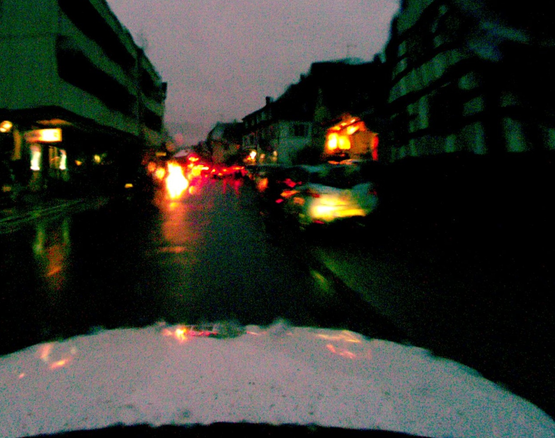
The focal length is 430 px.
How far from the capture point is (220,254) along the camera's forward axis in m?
7.54

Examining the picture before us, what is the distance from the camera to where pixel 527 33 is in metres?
6.74

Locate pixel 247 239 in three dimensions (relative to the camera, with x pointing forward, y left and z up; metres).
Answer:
(8.90, 0.64, -0.40)

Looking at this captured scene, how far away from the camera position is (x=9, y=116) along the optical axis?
16188 mm

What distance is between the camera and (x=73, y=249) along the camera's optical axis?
24.6 ft

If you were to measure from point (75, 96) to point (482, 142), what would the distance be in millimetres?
16041

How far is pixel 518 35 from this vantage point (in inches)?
268

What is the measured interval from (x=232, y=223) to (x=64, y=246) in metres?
4.41

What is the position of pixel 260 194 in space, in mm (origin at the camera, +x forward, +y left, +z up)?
(24247, 1044, 1378)

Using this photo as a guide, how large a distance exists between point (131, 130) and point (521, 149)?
2501 cm

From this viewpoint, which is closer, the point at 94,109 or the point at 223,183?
the point at 94,109

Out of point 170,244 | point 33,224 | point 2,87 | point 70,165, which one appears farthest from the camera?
point 70,165

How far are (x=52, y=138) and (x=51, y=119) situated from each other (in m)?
0.83

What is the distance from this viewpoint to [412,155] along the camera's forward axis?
643 inches

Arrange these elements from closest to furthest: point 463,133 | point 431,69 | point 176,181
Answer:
point 463,133
point 431,69
point 176,181

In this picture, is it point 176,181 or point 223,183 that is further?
point 176,181

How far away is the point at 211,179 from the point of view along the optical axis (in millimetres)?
45471

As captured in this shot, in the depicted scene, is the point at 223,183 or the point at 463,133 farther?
the point at 223,183

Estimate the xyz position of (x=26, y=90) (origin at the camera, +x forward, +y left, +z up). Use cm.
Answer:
(1598, 1040, 520)

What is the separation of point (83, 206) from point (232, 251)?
33.7ft

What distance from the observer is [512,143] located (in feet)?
36.3

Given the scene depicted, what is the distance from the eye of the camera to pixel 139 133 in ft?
113

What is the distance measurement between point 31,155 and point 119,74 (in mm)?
10709
